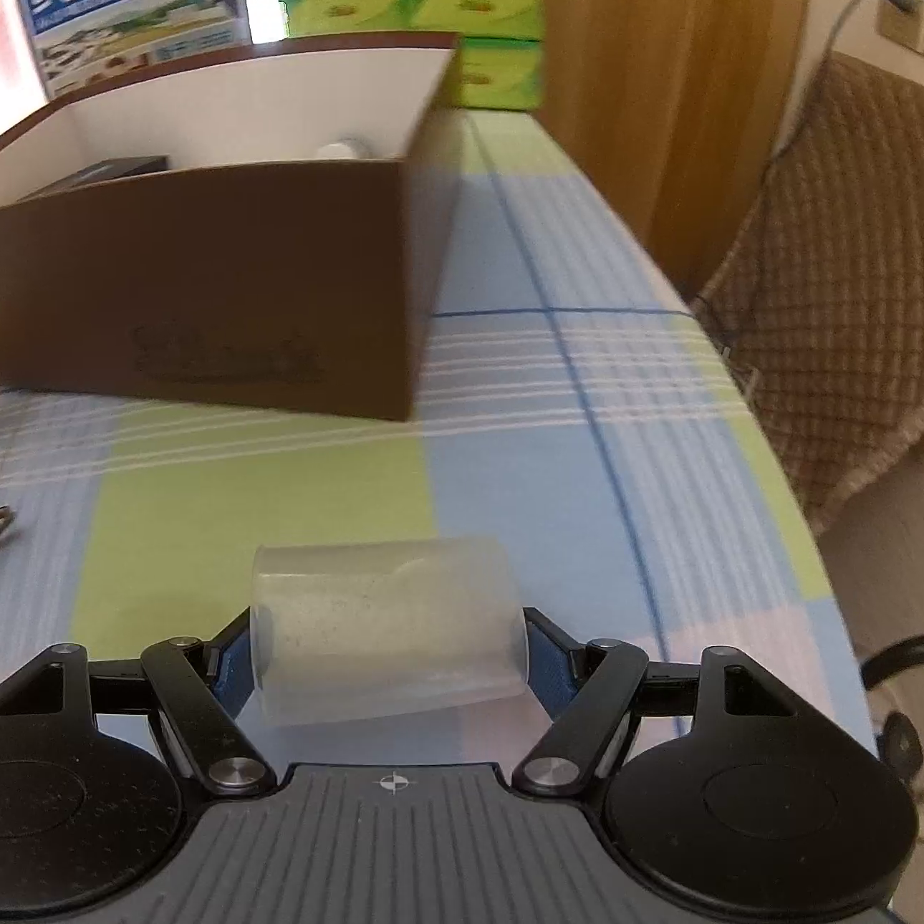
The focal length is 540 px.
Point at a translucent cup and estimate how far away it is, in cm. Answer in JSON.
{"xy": [387, 629], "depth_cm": 12.3}
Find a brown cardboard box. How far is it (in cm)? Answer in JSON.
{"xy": [179, 294], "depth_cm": 18.7}
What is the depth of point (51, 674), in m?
0.075
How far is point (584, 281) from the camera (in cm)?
28.5
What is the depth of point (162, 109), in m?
0.325
